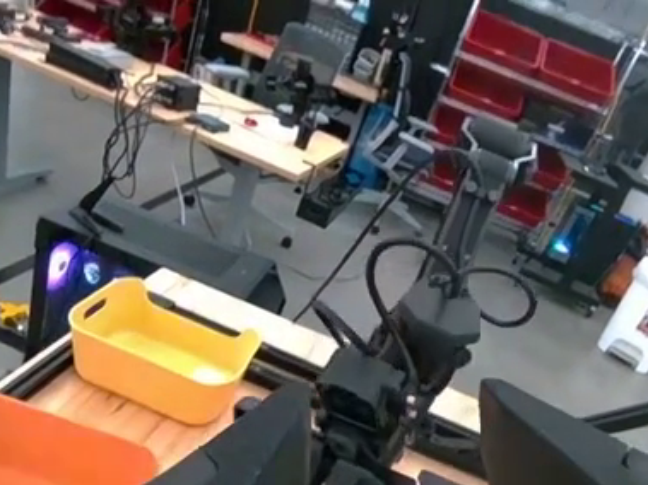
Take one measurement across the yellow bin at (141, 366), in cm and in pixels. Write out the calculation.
Actual size ≈ 20.9 cm
Edge pixels: (71, 311), (236, 386)
Size in the image = √((236 - 71)² + (386 - 311)²) = 181 px
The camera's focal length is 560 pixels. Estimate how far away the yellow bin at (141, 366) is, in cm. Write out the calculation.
Distance from the camera = focal length × actual size / size in the image = 560 × 20.9 / 181 = 64.7 cm
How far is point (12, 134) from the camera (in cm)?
319.8
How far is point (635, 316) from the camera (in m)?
3.35
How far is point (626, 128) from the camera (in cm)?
397.7
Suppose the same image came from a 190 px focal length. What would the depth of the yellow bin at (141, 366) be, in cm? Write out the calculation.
Distance from the camera = focal length × actual size / size in the image = 190 × 20.9 / 181 = 21.9 cm
